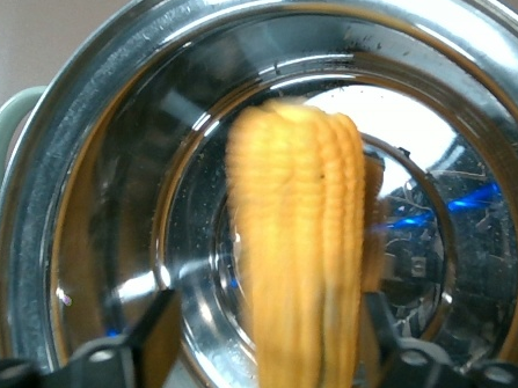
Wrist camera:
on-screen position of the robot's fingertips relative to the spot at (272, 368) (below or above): above
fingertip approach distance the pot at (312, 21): 0.03 metres
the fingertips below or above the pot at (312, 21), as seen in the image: below
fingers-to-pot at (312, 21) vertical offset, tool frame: up by 0.11 metres
